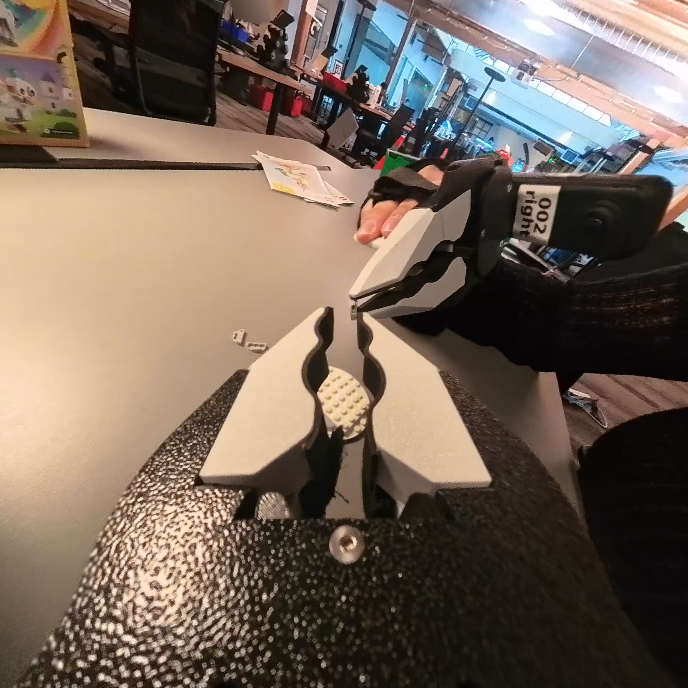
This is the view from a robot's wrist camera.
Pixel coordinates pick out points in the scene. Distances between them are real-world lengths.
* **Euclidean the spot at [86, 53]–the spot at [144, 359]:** 442 cm.
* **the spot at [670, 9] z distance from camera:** 343 cm.
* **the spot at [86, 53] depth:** 274 cm.
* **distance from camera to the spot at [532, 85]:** 499 cm.
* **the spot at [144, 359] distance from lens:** 18 cm.
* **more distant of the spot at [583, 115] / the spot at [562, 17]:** The spot at [583, 115].
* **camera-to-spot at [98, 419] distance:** 15 cm.
